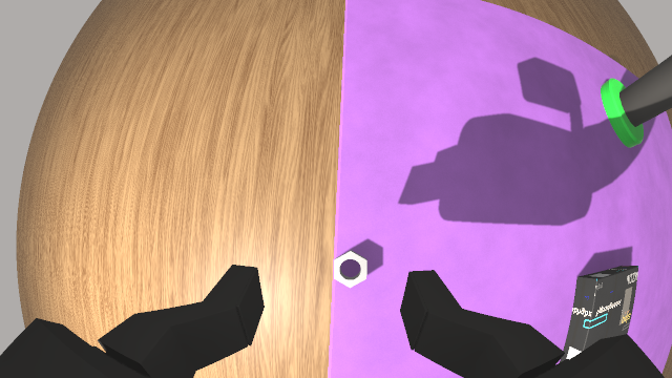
- Left or right of the gripper: the spot at (604,164)?
= right
- How far ahead, along the approach direction, is the nut from the gripper fingers? In cm, please. No need to be exact. Digits only.
= 5
- Lateral offset direction of the spot at (562,253) relative to the TCP: left or right?
= right
- Tell me if the tool tip is pointed at the spot at (336,265) with no more than 1 centimetre of miss.
= no
- Would the spot at (336,265) remain out ahead of the end effector after it moves 3 centimetres forward?
= yes
